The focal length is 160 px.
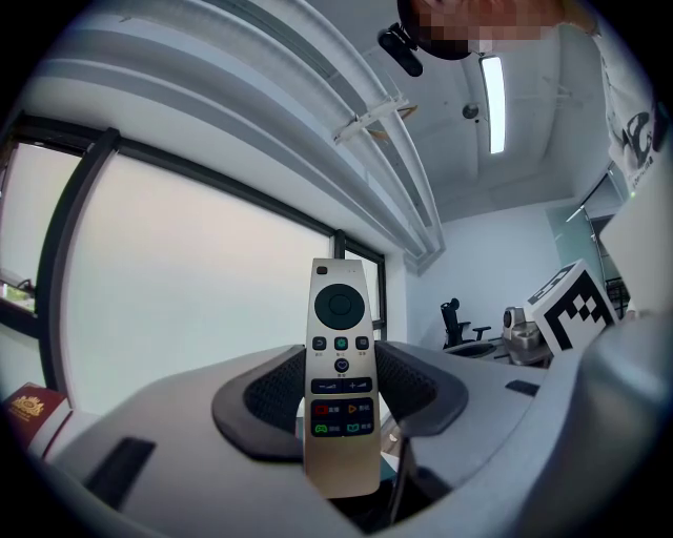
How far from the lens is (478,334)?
57.73 inches

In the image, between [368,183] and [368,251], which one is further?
[368,251]

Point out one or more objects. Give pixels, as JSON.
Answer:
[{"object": "remote control", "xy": [341, 311]}]

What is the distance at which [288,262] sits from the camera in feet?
3.430

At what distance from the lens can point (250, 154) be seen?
0.590m

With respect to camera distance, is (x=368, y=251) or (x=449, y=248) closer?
(x=368, y=251)

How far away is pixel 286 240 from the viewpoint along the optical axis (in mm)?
1054

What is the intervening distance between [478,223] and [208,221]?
3.352 metres

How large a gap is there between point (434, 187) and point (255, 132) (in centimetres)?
322.6

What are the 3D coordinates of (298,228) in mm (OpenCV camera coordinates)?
(-296, -294, 1149)

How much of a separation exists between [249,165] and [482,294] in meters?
3.046

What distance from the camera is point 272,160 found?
0.638 meters

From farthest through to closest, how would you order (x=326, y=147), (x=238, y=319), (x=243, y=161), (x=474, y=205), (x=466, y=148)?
(x=474, y=205), (x=466, y=148), (x=326, y=147), (x=238, y=319), (x=243, y=161)

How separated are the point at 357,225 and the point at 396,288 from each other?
1016 millimetres

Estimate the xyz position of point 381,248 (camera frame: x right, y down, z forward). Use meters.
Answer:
(0.515, -0.229, 1.840)

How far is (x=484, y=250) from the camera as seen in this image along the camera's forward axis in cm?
197.2

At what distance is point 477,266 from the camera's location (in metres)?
2.010

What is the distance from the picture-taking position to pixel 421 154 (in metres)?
1.988
